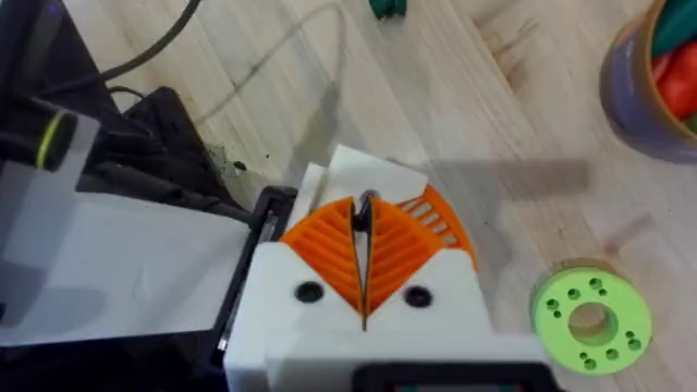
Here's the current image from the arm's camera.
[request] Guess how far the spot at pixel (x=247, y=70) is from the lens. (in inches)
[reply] 15.8
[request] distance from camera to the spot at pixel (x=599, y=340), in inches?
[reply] 13.2
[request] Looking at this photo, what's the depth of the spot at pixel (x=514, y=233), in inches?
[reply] 14.1
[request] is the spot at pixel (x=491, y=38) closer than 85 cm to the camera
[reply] yes
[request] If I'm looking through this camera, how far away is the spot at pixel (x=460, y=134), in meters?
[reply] 0.364
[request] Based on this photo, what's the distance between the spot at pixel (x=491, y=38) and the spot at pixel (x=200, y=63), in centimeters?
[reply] 28.6
